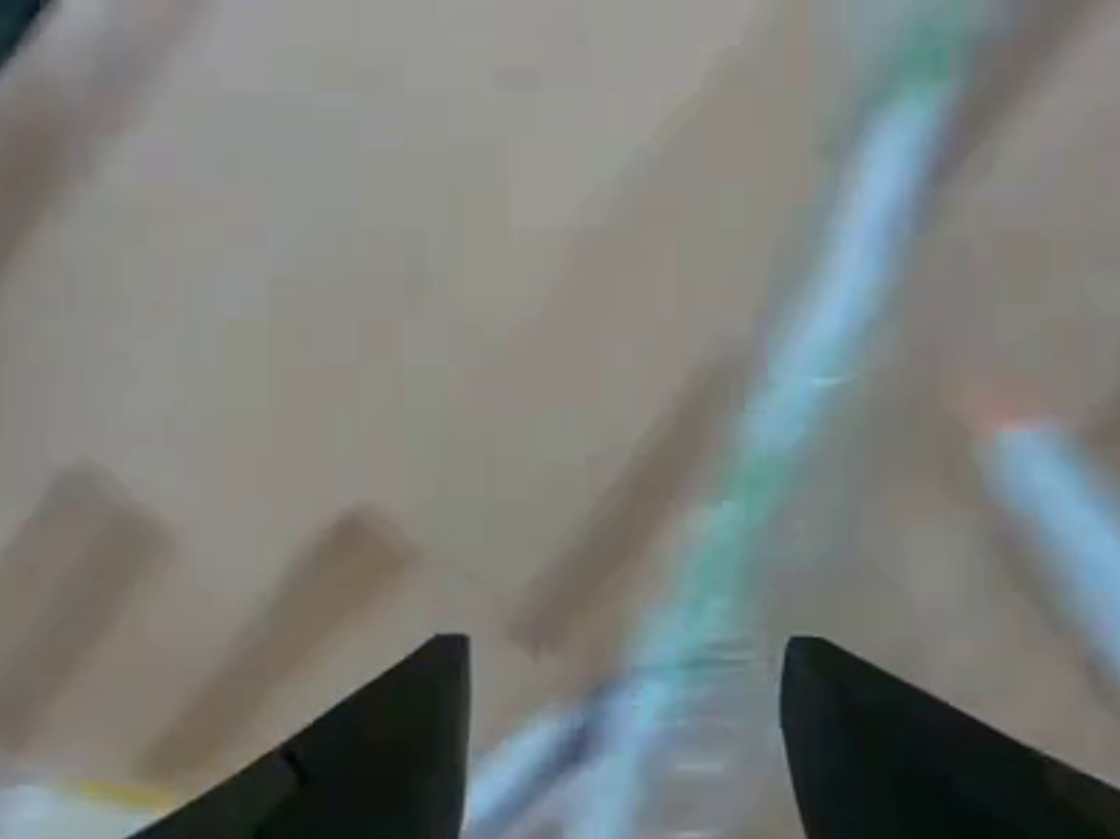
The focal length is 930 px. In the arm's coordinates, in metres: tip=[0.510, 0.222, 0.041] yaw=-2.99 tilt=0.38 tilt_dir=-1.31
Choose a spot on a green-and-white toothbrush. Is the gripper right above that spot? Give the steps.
Green-and-white toothbrush: at (768, 456)
Where the gripper would land: (614, 629)
Gap right in the picture ≈ 0.026 m
Gap up in the picture ≈ 0.029 m
Picture right, in the arm's axes = (cos(yaw), sin(yaw)) = (cos(-2.99), sin(-2.99)) = (-0.989, -0.151)
Picture up, in the arm's axes = (-sin(yaw), cos(yaw)) = (0.151, -0.989)
Move = gap right × picture right + gap up × picture up = 0.026 × (-0.989, -0.151) + 0.029 × (0.151, -0.989) = (-0.021, -0.033) m
Target = tip + move = (0.510, 0.222) + (-0.021, -0.033) = (0.489, 0.189) m
Distance to move = √((-0.021)² + (-0.033)²) = 0.039 m
Lined up (within 0.02 m)? 0.039 ≥ 0.02, so no
